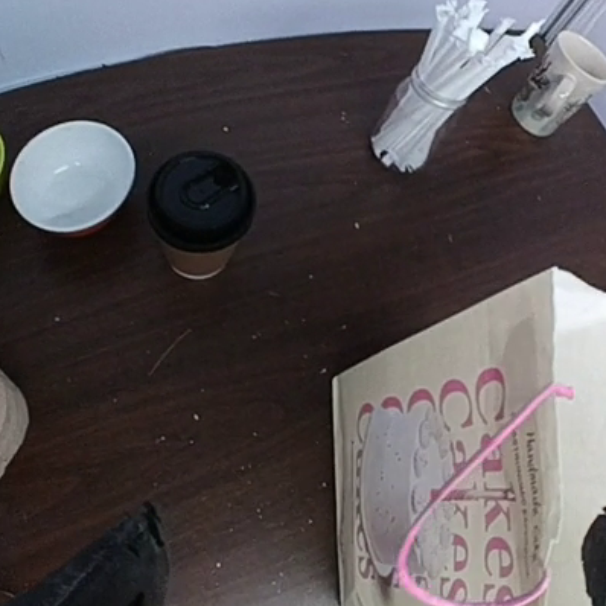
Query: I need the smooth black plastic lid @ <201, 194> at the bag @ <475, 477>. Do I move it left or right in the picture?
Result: Right
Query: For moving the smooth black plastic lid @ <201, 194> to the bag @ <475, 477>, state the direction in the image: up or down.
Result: Down
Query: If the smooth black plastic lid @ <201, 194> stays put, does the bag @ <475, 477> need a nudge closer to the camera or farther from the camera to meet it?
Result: Farther
